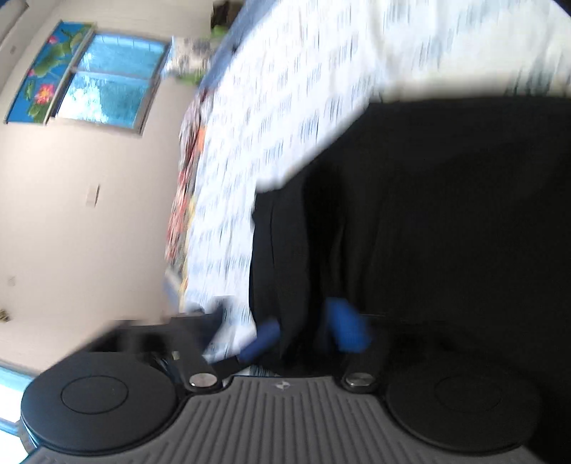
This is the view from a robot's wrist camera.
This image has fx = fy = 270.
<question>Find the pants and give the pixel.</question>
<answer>column 446, row 232</answer>
